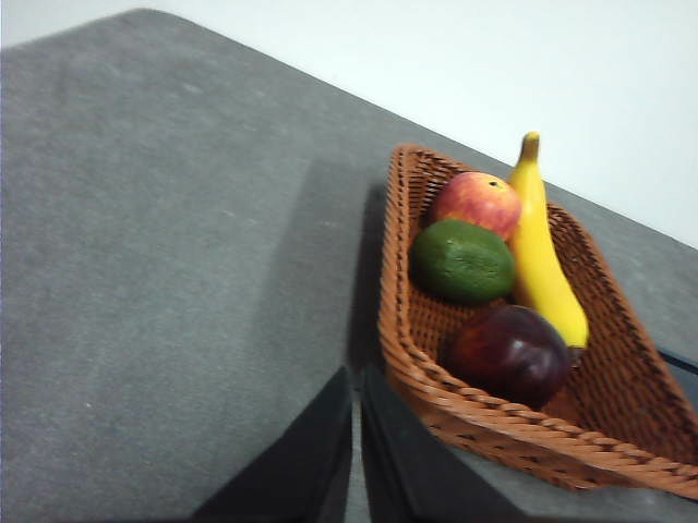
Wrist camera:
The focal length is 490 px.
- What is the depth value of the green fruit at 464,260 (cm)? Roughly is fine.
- Maybe 34 centimetres.
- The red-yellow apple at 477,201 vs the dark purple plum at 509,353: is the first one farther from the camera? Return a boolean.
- true
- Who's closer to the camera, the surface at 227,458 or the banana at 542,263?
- The surface at 227,458, it seems.
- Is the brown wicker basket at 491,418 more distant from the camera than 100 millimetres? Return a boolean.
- true
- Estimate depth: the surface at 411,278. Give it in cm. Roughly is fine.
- 36 centimetres from the camera.
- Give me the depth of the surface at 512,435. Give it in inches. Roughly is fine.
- The surface at 512,435 sits about 9 inches away.
